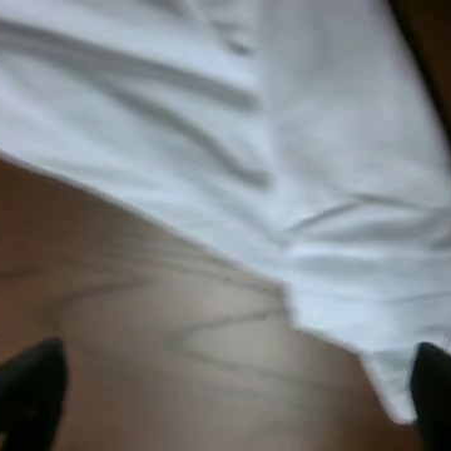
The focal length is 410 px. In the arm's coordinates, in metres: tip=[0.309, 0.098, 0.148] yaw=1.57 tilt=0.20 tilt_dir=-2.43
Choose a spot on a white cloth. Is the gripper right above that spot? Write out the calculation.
White cloth: at (233, 113)
Going straight down, the gripper lands at: (274, 211)
Gap right in the picture ≈ -0.025 m
Gap up in the picture ≈ 0.057 m
Picture right, in the arm's axes = (cos(yaw), sin(yaw)) = (cos(1.57), sin(1.57)) = (0.001, 1.000)
Picture up, in the arm's axes = (-sin(yaw), cos(yaw)) = (-1.000, 0.001)
Move = gap right × picture right + gap up × picture up = -0.025 × (0.001, 1.000) + 0.057 × (-1.000, 0.001) = (-0.057, -0.025) m
Target = tip + move = (0.309, 0.098) + (-0.057, -0.025) = (0.252, 0.073) m
Length of the move = √((-0.057)² + (-0.025)²) = 0.062 m
Lined up (within 0.02 m)? 0.062 ≥ 0.02, so no
